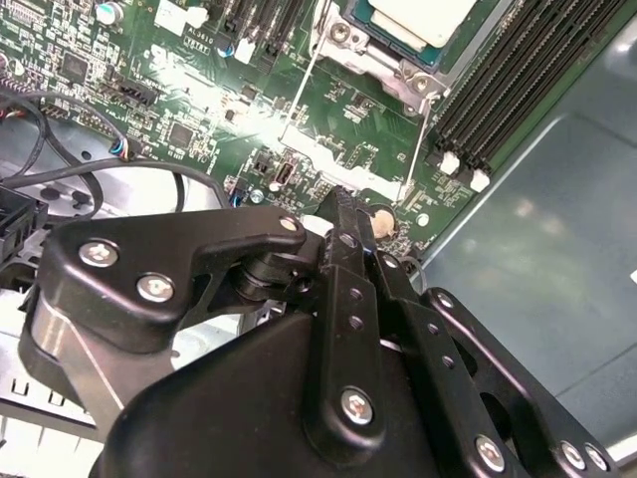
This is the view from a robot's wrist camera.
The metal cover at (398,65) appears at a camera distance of 18.7 centimetres.
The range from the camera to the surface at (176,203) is 25.1 centimetres.
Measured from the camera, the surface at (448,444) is 6.7 centimetres away.
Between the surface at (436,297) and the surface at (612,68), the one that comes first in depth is the surface at (436,297).
